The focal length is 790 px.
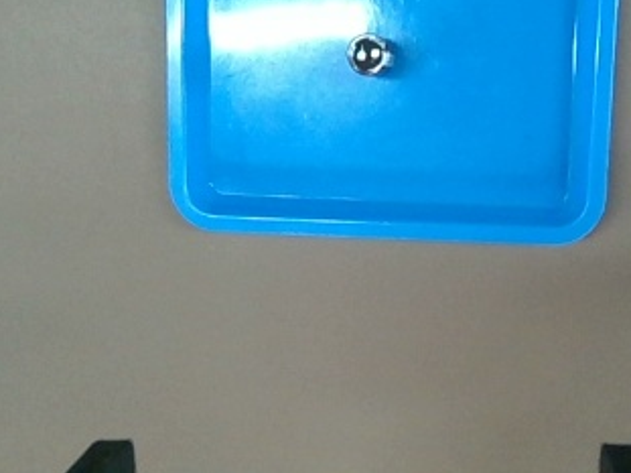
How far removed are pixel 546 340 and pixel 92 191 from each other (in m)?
0.389

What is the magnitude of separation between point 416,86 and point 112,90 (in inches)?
9.60

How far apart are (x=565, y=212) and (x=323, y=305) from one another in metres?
0.209

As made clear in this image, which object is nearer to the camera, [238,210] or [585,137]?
[585,137]

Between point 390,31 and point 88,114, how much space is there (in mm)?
253

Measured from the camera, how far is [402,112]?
1.997 feet

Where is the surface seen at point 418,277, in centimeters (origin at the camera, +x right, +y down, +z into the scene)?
(8.4, 3.2, 63.4)

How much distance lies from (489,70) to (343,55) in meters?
0.114

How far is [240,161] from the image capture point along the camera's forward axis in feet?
2.099

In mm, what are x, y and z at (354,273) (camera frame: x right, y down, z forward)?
(32, 29, 642)

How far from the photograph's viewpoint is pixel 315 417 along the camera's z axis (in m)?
0.673

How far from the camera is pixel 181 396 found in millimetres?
690

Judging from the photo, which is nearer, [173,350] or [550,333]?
[550,333]

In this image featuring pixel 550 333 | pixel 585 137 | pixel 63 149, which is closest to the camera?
pixel 585 137

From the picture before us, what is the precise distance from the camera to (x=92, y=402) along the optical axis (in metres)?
0.706

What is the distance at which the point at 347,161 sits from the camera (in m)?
0.624

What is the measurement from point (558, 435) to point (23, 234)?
18.65 inches

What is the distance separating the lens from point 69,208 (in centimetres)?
67.4

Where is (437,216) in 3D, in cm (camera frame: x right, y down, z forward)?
(9.5, -1.6, 60.4)

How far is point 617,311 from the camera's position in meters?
0.610

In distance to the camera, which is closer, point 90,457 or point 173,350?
point 90,457

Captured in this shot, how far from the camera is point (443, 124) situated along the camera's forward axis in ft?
1.984

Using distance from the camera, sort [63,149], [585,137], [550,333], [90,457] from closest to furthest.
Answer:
[90,457]
[585,137]
[550,333]
[63,149]
